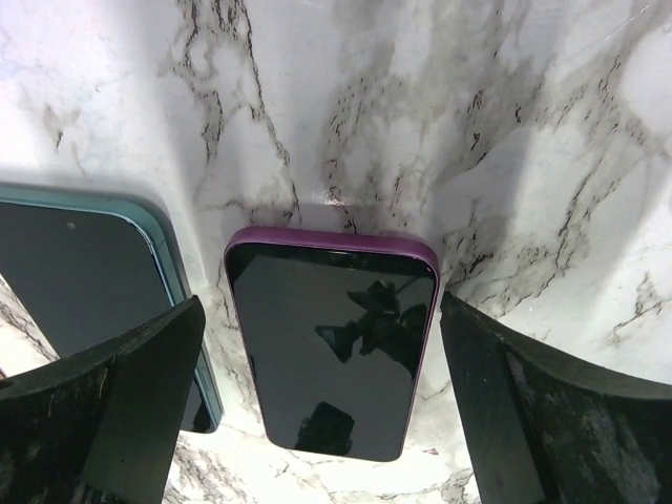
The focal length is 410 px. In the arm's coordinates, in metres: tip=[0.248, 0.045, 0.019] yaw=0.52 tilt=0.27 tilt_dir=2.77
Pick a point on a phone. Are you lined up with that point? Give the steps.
Phone: at (334, 309)
Where the gripper would land: (321, 308)
Gap right in the image ~ 0.005 m
Gap up in the image ~ 0.003 m
Image right, in the arm's axes = (cos(yaw), sin(yaw)) = (cos(0.52), sin(0.52)) = (0.868, 0.497)
Image up, in the arm's axes = (-sin(yaw), cos(yaw)) = (-0.497, 0.868)
Move = gap right * image right + gap up * image up = 0.005 * (0.868, 0.497) + 0.003 * (-0.497, 0.868) = (0.003, 0.005) m
New position = tip + move = (0.248, 0.045) + (0.003, 0.005) = (0.251, 0.050) m
Length of the move = sqrt(0.003**2 + 0.005**2) = 0.006 m
Lined up (within 0.02 m)? 0.006 < 0.02, so yes
